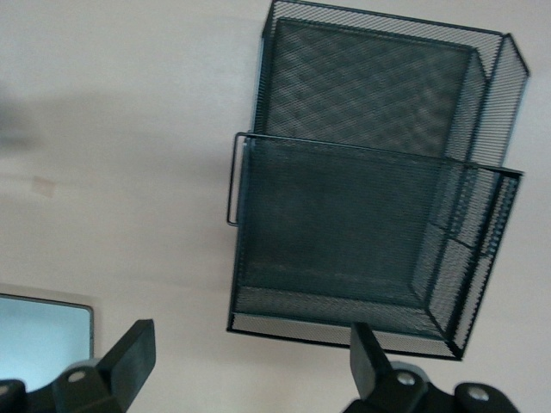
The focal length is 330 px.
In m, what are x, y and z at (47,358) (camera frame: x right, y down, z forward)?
(-0.366, 0.240, 0.525)

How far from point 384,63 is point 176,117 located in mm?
272

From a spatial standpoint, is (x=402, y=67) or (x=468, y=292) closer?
(x=468, y=292)

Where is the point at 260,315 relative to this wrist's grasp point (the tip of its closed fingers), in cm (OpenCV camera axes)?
(-0.8, 5.7, 19.7)

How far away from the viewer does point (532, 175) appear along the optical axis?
44.6cm

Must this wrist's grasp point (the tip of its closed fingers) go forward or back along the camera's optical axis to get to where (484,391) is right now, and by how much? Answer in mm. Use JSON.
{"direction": "back", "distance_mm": 69}

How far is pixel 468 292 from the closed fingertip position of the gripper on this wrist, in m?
0.276

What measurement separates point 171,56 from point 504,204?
0.405 meters

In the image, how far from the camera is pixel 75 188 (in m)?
0.458

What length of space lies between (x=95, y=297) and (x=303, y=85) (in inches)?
16.94

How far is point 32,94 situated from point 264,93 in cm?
30.2

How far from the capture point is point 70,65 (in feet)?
1.372

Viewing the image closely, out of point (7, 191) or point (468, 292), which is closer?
point (468, 292)

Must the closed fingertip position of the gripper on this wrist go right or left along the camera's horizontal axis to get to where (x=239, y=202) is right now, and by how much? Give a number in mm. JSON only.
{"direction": "left", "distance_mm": 25}

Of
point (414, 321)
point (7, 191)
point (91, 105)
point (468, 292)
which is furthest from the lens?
point (7, 191)

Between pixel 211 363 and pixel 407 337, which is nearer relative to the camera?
pixel 407 337

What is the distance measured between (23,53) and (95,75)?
0.300 feet

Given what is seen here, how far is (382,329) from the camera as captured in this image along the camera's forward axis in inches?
14.43

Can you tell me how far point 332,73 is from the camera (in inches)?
16.32

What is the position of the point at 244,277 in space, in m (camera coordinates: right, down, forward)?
(-0.044, 0.094, 0.448)

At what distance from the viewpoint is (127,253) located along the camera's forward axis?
48.1 centimetres

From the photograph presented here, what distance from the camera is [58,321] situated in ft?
1.661

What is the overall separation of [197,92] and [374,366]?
1.293 ft

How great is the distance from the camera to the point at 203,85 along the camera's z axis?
0.422 meters

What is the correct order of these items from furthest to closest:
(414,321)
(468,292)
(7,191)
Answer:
(7,191)
(414,321)
(468,292)

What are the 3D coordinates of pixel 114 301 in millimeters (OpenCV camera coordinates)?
(-247, 142, 502)

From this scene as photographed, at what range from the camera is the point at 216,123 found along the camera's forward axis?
0.433 m
